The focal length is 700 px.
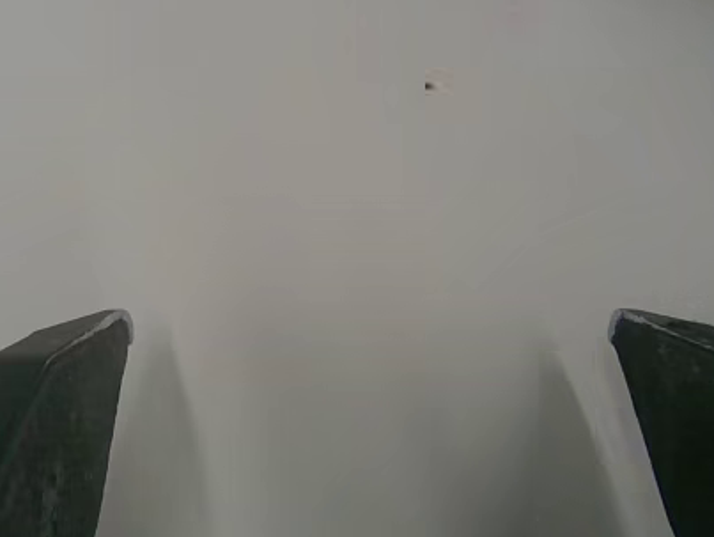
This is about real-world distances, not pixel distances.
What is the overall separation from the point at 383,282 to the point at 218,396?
0.036 m

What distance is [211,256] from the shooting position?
131 millimetres

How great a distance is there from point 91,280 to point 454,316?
6.7 cm

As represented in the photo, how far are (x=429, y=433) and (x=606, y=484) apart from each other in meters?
0.029

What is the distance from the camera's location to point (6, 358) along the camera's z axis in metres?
0.073

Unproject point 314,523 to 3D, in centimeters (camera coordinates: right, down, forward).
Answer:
(-0.7, 4.0, 11.0)

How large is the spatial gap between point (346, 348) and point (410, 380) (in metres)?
0.012

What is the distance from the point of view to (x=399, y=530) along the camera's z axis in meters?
0.110

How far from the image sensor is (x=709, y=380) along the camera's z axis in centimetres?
8.0

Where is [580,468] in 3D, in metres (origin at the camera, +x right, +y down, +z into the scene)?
(0.036, 0.032, 0.114)

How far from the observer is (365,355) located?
0.403 feet

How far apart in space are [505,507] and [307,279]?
0.052m

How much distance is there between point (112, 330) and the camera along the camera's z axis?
94mm

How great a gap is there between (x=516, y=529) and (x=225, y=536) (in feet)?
0.149

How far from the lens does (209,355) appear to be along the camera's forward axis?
12.2cm

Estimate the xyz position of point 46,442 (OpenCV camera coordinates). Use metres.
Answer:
(-0.031, 0.017, 0.068)

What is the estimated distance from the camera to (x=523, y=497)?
0.368ft

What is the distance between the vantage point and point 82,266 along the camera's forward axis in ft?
0.422
